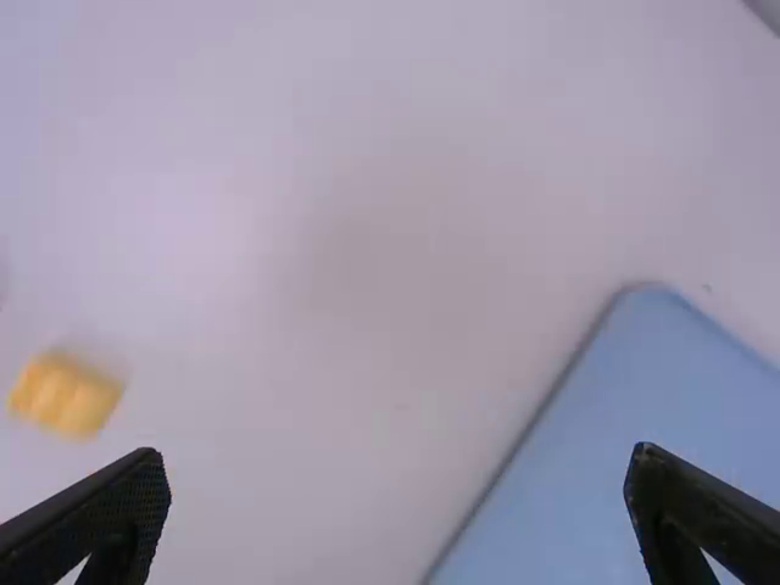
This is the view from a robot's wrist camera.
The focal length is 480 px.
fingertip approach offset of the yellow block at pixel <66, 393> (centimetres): 14.6
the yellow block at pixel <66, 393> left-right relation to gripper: left
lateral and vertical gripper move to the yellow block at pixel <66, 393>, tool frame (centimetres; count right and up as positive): -18.5, -9.2
